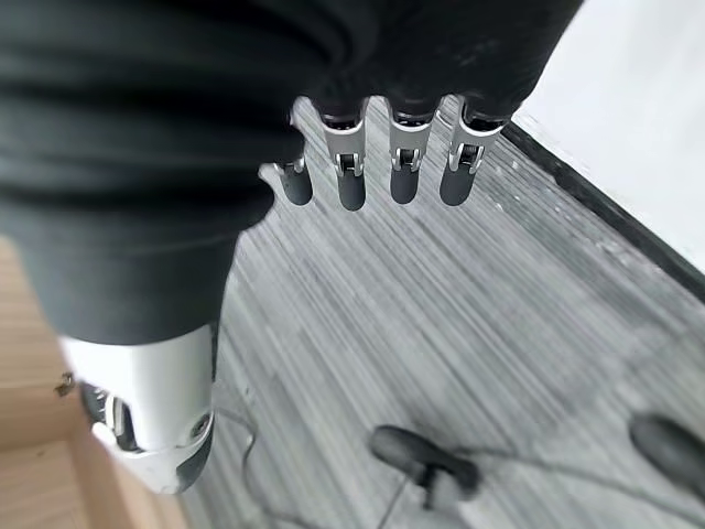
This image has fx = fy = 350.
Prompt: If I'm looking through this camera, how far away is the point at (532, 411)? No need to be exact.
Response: Approximately 56 centimetres

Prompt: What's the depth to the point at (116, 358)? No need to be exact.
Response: Approximately 7 centimetres

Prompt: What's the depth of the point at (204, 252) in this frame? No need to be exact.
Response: Approximately 6 centimetres

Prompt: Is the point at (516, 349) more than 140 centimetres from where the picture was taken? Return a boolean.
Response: False

